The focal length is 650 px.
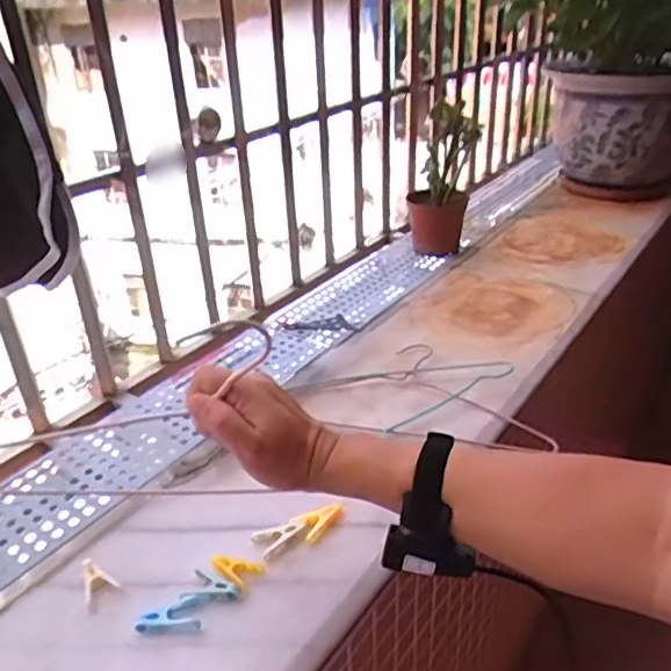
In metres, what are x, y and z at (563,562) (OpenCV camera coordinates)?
(0.156, 0.156, 0.444)

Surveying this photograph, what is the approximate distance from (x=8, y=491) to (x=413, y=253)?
95.1cm

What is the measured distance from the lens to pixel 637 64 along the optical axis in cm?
213.1

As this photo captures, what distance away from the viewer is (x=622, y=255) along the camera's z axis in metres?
1.412

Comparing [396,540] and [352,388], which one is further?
[352,388]

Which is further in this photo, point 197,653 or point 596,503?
point 197,653

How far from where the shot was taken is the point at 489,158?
95.30 inches

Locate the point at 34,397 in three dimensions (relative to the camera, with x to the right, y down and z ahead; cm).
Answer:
(-38.9, 8.0, 83.5)

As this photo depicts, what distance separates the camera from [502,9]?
2.043m

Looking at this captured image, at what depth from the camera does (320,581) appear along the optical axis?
2.059 feet

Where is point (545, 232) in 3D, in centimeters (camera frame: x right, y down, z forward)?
(51.7, -25.4, 159.7)

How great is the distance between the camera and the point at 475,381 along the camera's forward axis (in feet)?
3.039

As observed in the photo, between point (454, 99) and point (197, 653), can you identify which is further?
point (454, 99)

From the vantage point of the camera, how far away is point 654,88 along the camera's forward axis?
6.011 feet

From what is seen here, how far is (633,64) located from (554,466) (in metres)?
2.041

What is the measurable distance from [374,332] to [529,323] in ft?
0.918

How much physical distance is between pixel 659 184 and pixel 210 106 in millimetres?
1502

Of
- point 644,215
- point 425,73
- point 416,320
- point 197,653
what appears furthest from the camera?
point 644,215

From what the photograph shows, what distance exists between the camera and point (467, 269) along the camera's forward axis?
4.517 feet

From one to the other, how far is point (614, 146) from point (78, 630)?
6.154ft

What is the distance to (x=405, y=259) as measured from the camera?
4.683 feet

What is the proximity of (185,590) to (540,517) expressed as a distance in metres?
0.355

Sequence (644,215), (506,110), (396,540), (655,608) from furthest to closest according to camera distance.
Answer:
(506,110)
(644,215)
(396,540)
(655,608)
